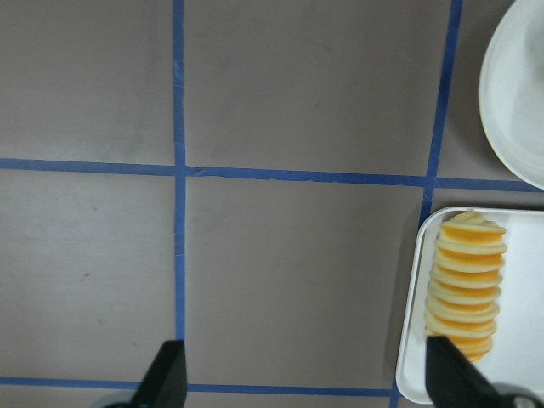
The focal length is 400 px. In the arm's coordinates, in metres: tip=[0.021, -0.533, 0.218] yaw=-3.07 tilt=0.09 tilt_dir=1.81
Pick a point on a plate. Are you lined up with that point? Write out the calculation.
Plate: pixel (514, 360)
Spot straight below the gripper: (282, 217)
Error right in the picture: about 0.251 m
Error up in the picture: about -0.168 m
Picture right, in the arm's axes = (cos(yaw), sin(yaw)) = (cos(-3.07), sin(-3.07)) = (-0.997, -0.072)
Picture up, in the arm's axes = (-sin(yaw), cos(yaw)) = (0.072, -0.997)
Move = error right * picture right + error up * picture up = 0.251 * (-0.997, -0.072) + (-0.168) * (0.072, -0.997) = (-0.262, 0.149) m
Target = tip + move = (0.021, -0.533) + (-0.262, 0.149) = (-0.241, -0.384) m
Distance to move = sqrt((-0.262)^2 + 0.149^2) = 0.301 m
Lined up (within 0.02 m)? 0.301 >= 0.02, so no
